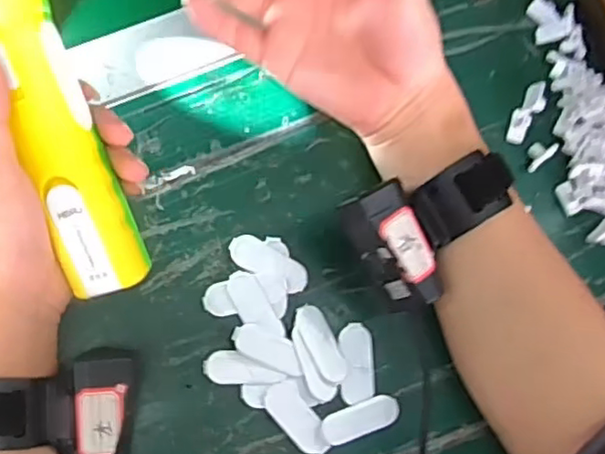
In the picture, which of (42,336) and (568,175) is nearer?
(42,336)

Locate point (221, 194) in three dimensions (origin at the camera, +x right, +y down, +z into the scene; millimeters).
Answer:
(-51, -18, 381)

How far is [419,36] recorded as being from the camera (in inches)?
13.29

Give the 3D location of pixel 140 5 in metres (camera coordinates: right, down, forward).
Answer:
(-0.102, -0.134, 0.404)

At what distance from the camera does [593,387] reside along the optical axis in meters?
0.33

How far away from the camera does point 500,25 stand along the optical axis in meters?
0.45

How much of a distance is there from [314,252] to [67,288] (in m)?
0.15

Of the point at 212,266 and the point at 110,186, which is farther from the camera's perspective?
the point at 212,266

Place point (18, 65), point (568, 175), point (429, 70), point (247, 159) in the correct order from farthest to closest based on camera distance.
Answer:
point (568, 175) > point (247, 159) > point (429, 70) > point (18, 65)

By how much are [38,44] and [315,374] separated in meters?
0.23

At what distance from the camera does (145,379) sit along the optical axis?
35.0 cm

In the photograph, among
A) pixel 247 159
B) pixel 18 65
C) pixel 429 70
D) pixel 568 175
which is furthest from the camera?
pixel 568 175

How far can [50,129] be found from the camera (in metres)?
0.29

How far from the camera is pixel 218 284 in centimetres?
36.3

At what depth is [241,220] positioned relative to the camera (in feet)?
1.24

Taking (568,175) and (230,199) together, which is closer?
(230,199)

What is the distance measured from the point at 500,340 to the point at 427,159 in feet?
0.35

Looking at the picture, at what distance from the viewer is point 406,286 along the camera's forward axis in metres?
0.34

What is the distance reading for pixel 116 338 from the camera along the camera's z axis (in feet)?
1.15

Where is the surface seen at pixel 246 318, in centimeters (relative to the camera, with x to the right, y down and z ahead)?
(-3.4, 5.5, 36.2)

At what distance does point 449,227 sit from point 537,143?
11.1 cm

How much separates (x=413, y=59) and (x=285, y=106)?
0.291 feet

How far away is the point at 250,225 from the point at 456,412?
0.565 feet
